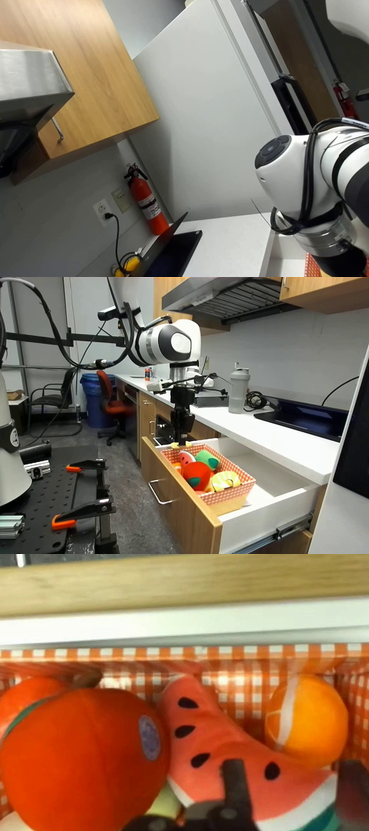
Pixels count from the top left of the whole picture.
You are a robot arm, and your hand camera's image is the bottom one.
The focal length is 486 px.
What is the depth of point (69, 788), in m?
0.21
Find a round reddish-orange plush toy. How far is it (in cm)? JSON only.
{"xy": [84, 764], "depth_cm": 20.9}
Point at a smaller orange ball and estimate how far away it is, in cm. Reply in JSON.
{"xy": [314, 718], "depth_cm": 25.7}
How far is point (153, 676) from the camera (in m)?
0.31
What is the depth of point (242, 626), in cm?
20.9
